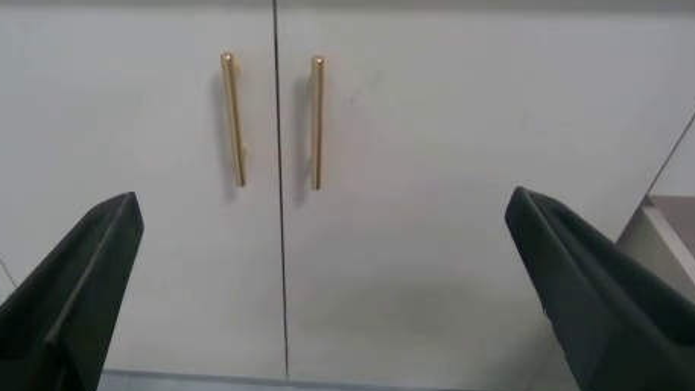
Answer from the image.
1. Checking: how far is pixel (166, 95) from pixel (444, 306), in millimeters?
453 mm
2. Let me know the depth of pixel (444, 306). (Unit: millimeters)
690 mm
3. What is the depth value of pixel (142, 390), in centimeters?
87.8 cm
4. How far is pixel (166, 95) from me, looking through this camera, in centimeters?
46.8 cm
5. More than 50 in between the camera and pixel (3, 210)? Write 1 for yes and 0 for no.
0
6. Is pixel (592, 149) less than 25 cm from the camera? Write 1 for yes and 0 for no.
0
